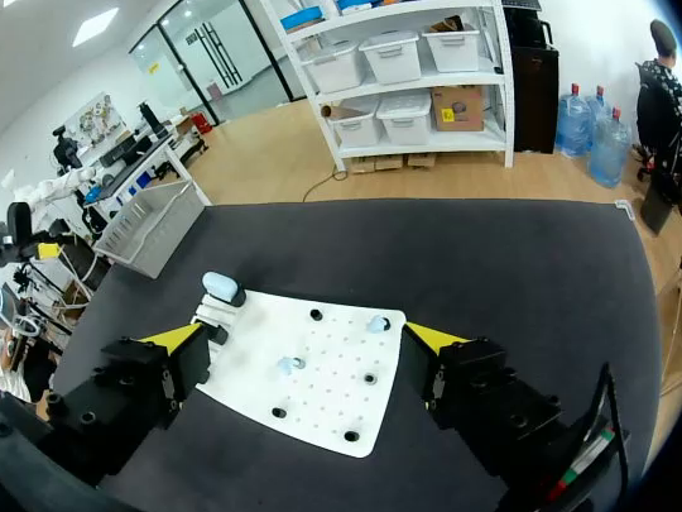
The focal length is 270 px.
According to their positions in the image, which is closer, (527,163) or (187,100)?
(527,163)

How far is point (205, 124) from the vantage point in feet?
11.74

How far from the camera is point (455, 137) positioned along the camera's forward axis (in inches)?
55.89

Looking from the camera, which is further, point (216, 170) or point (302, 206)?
point (216, 170)

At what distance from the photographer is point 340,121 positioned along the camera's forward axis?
1.48 meters

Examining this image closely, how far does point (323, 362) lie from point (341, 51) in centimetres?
140.1

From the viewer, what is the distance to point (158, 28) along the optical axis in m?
2.26

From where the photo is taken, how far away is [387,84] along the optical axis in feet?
3.83

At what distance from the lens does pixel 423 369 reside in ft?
0.28

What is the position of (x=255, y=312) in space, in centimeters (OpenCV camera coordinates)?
(-11.0, 7.6, 33.4)

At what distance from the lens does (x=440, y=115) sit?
4.522 feet

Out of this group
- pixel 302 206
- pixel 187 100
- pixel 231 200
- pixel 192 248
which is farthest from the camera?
pixel 187 100

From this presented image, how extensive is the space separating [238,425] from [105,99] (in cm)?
493.2

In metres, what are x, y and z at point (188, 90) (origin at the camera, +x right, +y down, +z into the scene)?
(-2.491, -2.752, 3.292)

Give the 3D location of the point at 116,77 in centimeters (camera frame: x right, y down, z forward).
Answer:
(-377.0, -300.9, 254.2)

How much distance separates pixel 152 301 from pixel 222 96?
4.20 metres

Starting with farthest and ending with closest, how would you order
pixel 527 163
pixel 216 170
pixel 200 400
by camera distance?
pixel 216 170
pixel 527 163
pixel 200 400

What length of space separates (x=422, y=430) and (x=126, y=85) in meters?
5.50

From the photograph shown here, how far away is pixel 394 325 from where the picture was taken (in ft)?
0.89

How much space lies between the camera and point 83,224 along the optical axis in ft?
7.23

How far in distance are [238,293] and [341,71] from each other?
133.5cm

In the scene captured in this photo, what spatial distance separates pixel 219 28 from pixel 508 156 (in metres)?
3.80

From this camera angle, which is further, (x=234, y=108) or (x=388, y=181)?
(x=234, y=108)
